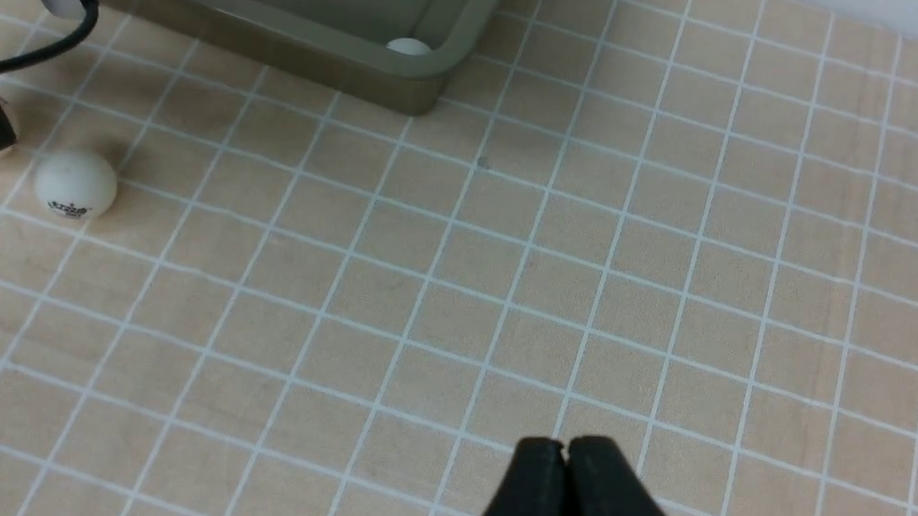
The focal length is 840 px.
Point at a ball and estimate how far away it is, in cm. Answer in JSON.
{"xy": [74, 175], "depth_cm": 45.1}
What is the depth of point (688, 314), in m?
0.49
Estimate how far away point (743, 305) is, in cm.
49.3
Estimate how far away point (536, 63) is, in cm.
54.8
